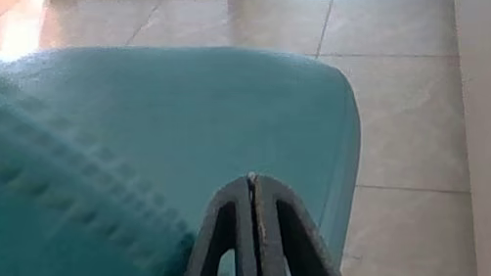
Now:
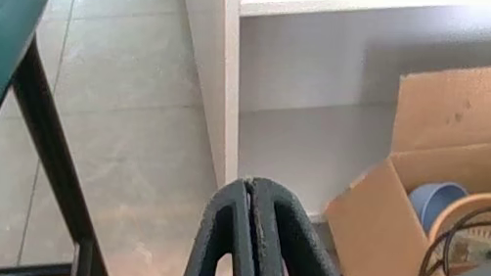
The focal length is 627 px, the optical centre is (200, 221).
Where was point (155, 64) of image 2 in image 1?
[410, 125]
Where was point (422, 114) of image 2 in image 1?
out of view
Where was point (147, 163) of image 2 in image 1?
[388, 268]
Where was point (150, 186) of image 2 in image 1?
out of view
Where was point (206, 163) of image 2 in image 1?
out of view
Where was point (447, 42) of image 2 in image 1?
out of view
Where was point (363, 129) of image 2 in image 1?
out of view
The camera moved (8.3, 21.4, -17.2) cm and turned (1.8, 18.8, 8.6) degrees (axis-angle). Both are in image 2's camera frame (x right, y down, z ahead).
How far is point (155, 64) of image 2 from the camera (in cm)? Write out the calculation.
Same point in image 1: (410, 125)
Lens distortion: small
With the camera's turn undone = (410, 125) rotated by (-1.8, -18.8, -8.6) degrees = (183, 136)
Disparity in y = 136 - 64 = 72 px
Pixels from centre = 136 - 221 = -85 px
Depth = (focal length · move down - pixels from centre · move ahead) / disparity = (627 · 21.4 - (-85) · (-17.2)) / 72 = (13417.8 - 1462) / 72 = 11955.8 / 72 = 166.1 cm
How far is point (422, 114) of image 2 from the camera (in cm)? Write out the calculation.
Same point in image 1: out of view, so can't triangulate
Estimated depth ≈ 86.4 cm
